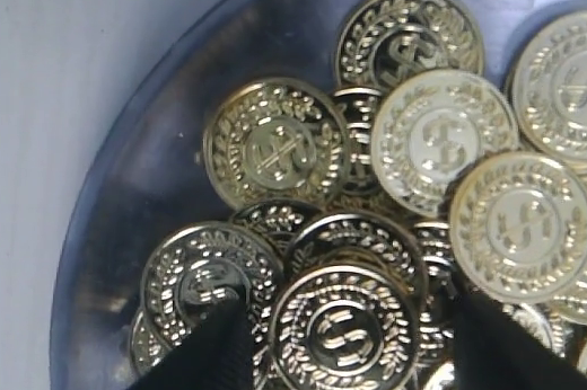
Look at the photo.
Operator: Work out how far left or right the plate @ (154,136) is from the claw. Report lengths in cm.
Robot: Left 4.5 centimeters
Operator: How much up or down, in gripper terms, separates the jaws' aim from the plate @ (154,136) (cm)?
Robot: Up 3.9 centimeters
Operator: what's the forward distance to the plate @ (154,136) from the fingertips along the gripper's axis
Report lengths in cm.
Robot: 2.4 centimeters
